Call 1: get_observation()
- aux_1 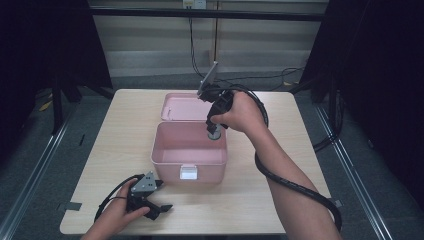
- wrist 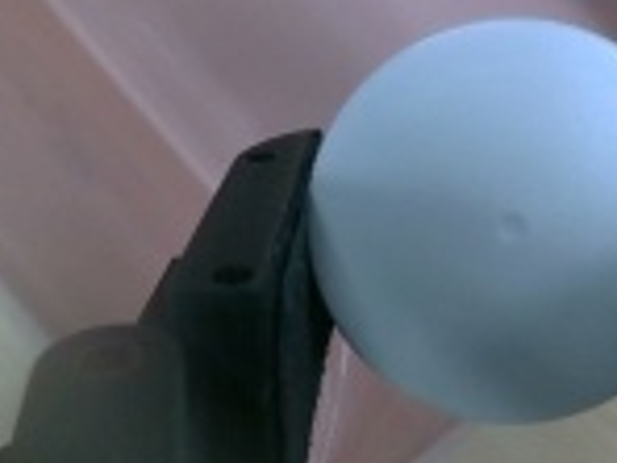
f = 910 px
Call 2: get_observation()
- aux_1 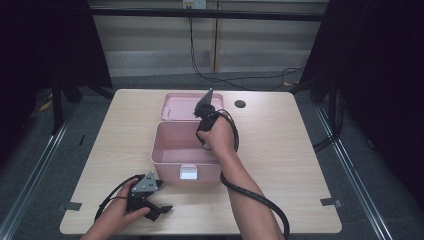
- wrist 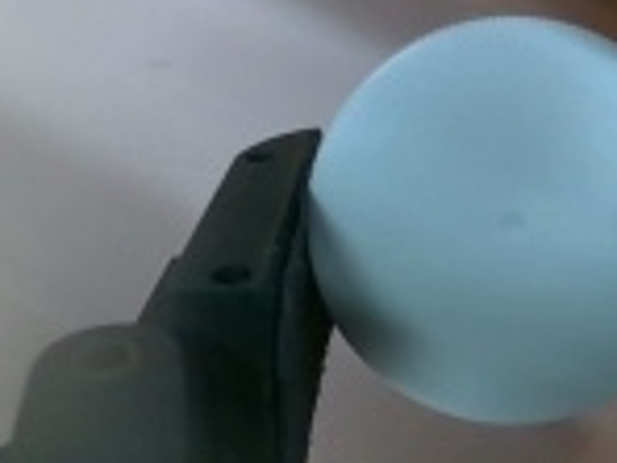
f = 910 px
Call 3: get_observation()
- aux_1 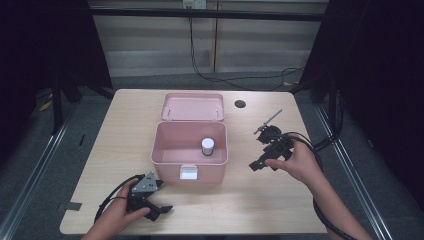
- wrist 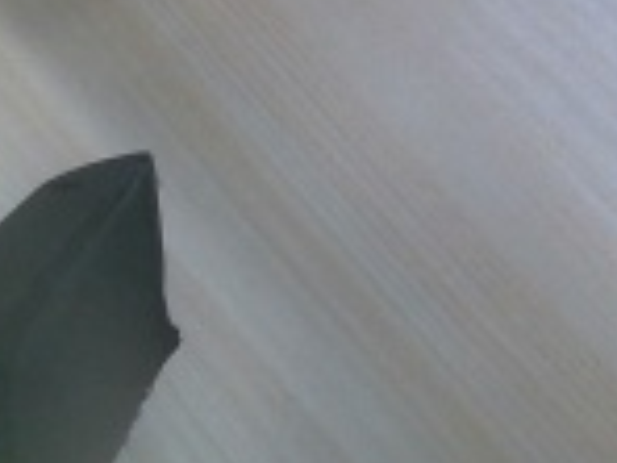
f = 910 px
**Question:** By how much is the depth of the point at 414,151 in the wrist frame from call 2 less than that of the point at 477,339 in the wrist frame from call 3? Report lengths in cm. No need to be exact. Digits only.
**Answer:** 12

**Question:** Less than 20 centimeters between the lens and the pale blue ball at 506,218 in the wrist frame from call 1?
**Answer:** Yes

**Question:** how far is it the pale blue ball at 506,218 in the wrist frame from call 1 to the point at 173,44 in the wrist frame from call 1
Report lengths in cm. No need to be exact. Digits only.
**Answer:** 22

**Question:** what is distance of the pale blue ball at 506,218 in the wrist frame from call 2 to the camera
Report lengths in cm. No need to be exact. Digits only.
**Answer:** 8

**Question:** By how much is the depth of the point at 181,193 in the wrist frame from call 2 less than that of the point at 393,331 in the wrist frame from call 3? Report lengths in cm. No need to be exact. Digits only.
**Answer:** 3

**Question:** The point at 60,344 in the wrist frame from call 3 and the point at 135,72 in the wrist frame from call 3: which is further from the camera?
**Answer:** point at 135,72 in the wrist frame from call 3

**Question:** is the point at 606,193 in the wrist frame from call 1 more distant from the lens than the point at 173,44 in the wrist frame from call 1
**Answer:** No

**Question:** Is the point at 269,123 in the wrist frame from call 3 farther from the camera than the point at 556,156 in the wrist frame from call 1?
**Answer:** Yes

